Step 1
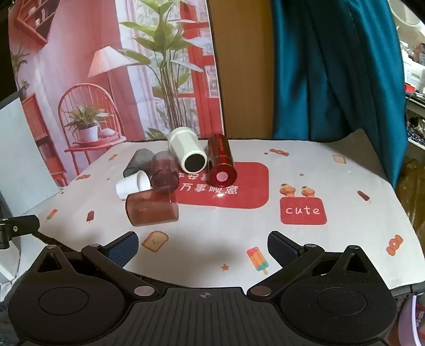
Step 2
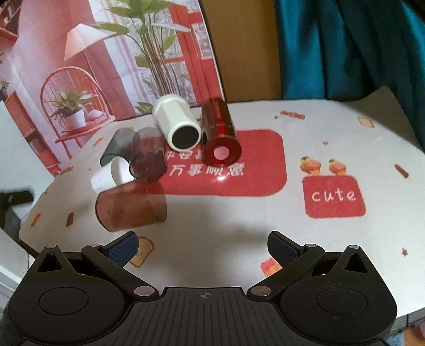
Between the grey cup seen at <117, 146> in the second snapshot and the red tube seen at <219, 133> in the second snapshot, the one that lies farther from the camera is the grey cup.
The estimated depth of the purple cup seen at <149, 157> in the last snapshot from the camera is 31.1 centimeters.
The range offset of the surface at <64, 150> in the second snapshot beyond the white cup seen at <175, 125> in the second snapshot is 57.5 centimeters.
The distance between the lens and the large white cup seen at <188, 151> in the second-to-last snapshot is 45.9 centimeters.
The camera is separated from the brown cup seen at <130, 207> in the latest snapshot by 24.3 centimeters.
